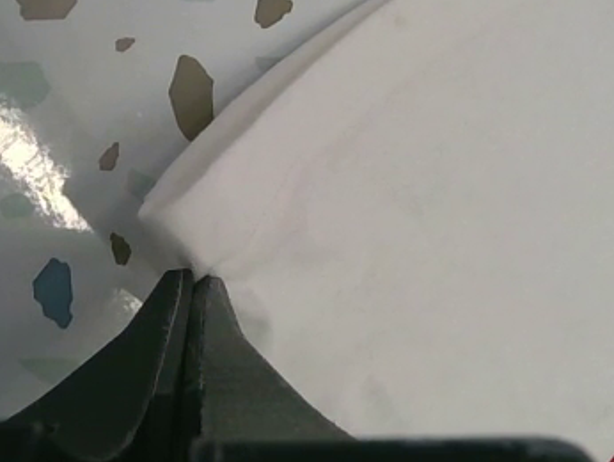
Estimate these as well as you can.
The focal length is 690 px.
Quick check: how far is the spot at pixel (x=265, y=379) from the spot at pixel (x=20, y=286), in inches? about 3.1 in
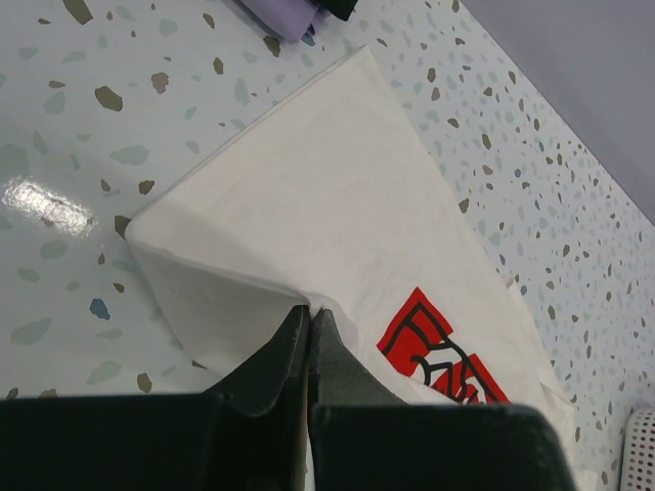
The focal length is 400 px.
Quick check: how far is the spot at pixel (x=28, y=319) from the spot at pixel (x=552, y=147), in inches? about 25.6 in
